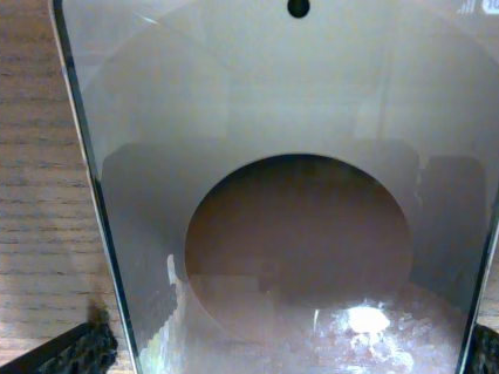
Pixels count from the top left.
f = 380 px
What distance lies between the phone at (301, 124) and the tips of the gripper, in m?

0.055 m

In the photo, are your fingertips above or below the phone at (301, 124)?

below

